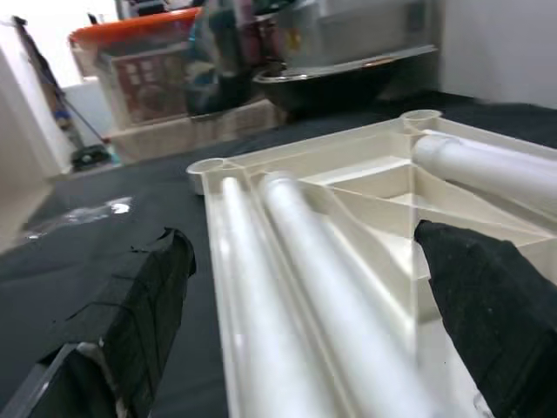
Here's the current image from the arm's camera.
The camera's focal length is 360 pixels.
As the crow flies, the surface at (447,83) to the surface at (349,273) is 685 mm.
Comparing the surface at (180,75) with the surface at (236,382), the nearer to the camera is the surface at (236,382).
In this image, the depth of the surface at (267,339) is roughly 185 mm.
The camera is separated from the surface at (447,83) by 750 mm.
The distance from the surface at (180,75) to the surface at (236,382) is 993 mm.
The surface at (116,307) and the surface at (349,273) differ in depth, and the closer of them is the surface at (116,307).
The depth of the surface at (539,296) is 64 mm.
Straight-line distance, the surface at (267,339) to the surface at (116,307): 132 mm.
